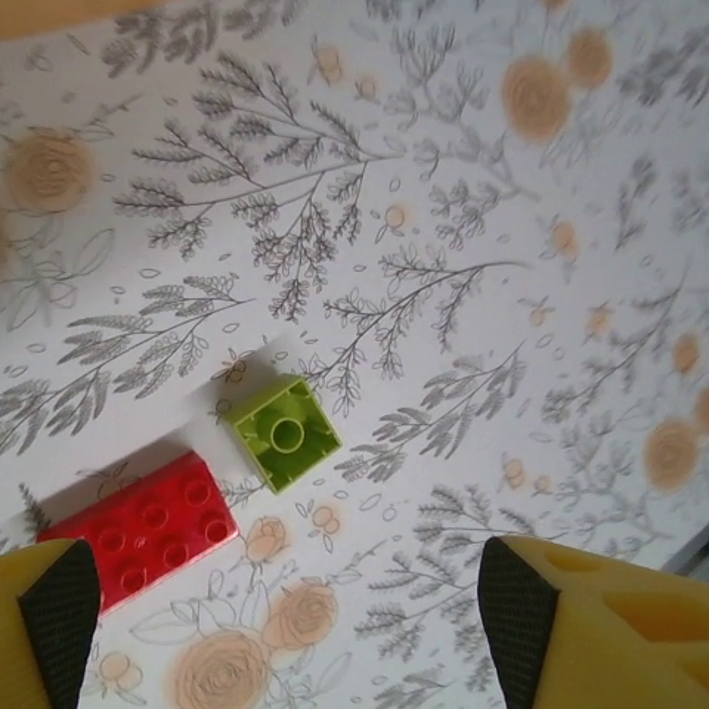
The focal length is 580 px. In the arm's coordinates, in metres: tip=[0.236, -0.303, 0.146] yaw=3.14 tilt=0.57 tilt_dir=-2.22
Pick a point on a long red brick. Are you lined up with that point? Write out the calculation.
Long red brick: at (142, 529)
Going straight down, the gripper lands at: (161, 445)
Error right in the image: about -0.011 m
Error up in the image: about -0.025 m
Image right, in the arm's axes = (cos(yaw), sin(yaw)) = (cos(3.14), sin(3.14)) = (-1.000, 0.002)
Image up, in the arm's axes = (-sin(yaw), cos(yaw)) = (-0.002, -1.000)
Move = error right * image right + error up * image up = -0.011 * (-1.000, 0.002) + (-0.025) * (-0.002, -1.000) = (0.011, 0.025) m
Goal = tip + move = (0.236, -0.303) + (0.011, 0.025) = (0.247, -0.278) m
Distance to move = sqrt(0.011^2 + 0.025^2) = 0.027 m
Lined up (within 0.02 m)? 0.027 >= 0.02, so no
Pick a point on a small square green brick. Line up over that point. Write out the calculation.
Small square green brick: at (287, 432)
Going straight down, the gripper lands at: (161, 445)
Error right in the image: about 0.044 m
Error up in the image: about 0.004 m
Image right, in the arm's axes = (cos(yaw), sin(yaw)) = (cos(3.14), sin(3.14)) = (-1.000, 0.002)
Image up, in the arm's axes = (-sin(yaw), cos(yaw)) = (-0.002, -1.000)
Move = error right * image right + error up * image up = 0.044 * (-1.000, 0.002) + 0.004 * (-0.002, -1.000) = (-0.044, -0.004) m
Goal = tip + move = (0.236, -0.303) + (-0.044, -0.004) = (0.192, -0.307) m
Distance to move = sqrt((-0.044)^2 + (-0.004)^2) = 0.044 m
Already lined up (within 0.02 m)? 0.044 >= 0.02, so no
